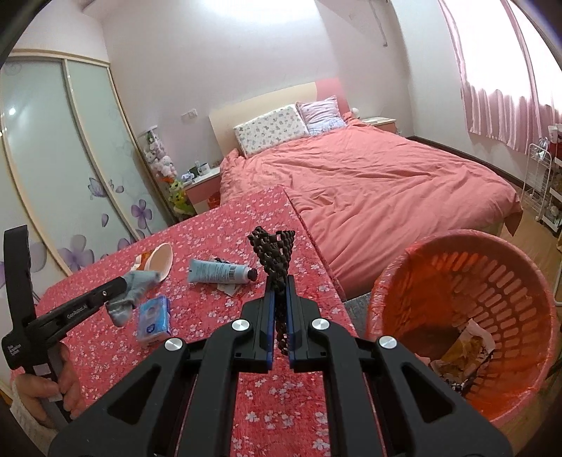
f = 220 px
**Question:** Is the blue tissue pack more in the foreground than the point at 293,75? Format: JSON
**Answer:** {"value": true}

